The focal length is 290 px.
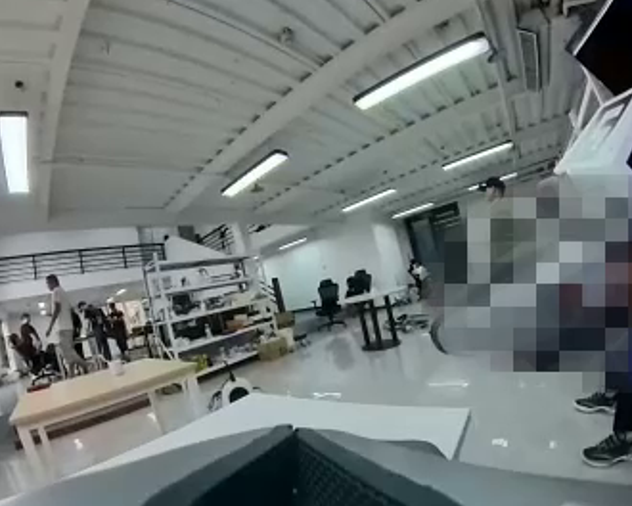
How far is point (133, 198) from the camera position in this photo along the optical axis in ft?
12.574

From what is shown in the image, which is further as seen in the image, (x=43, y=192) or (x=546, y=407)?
(x=43, y=192)

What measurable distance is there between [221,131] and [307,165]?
5.822ft

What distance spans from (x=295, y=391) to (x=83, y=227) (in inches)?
150.65

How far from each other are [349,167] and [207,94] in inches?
115.08

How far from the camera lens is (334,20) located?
6.400 ft

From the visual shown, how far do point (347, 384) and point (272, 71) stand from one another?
3129 millimetres

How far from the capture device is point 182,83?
84.99 inches

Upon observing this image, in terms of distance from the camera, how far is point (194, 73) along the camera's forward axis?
209.8 cm

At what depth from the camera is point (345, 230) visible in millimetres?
5805

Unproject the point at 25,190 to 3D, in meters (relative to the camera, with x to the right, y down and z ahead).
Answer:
(-2.728, -0.691, 1.982)

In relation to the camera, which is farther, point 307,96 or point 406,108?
point 406,108

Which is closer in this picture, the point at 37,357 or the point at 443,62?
the point at 443,62

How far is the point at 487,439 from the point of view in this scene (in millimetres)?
1407

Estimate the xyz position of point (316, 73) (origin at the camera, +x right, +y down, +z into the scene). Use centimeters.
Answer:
(3.3, -163.1, 245.6)

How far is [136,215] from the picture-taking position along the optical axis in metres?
4.178

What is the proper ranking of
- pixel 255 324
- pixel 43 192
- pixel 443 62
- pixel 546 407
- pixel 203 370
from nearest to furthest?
pixel 546 407 → pixel 443 62 → pixel 43 192 → pixel 203 370 → pixel 255 324

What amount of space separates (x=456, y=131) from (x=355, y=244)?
270.8 cm

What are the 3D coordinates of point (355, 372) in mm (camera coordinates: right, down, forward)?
(477, 1386, 3182)

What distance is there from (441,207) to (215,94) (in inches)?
193.83

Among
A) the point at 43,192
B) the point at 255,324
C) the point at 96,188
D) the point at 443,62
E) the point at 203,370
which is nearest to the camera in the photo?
the point at 443,62

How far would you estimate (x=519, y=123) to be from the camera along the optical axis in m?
4.383

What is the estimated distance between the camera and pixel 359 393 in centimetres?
256.4
